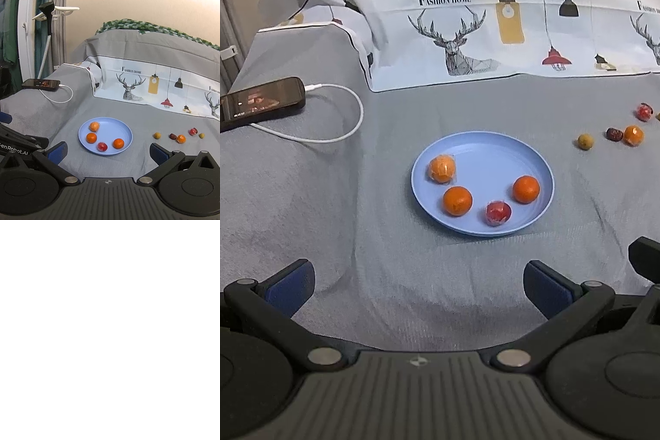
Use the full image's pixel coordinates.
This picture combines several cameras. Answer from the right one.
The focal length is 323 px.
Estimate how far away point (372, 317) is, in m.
0.34
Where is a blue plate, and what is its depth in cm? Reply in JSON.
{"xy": [535, 156], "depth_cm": 46.2}
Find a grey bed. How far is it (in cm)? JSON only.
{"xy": [344, 199], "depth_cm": 38.5}
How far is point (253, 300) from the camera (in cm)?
8.0
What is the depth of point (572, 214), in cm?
40.7
